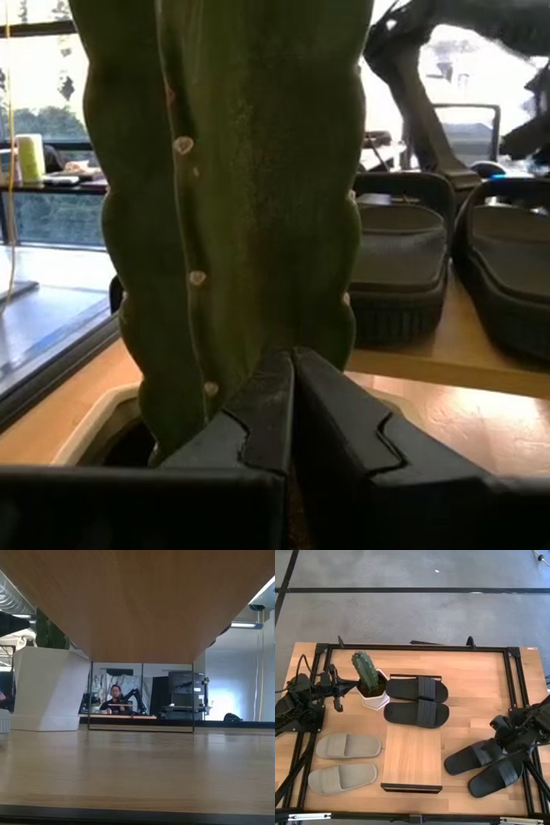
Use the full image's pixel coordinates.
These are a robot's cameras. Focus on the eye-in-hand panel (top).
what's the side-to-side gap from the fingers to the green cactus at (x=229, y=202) left 1.1cm
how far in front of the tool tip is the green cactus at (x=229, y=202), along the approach 0.9cm
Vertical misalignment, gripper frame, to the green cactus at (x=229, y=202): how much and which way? up 3.5cm
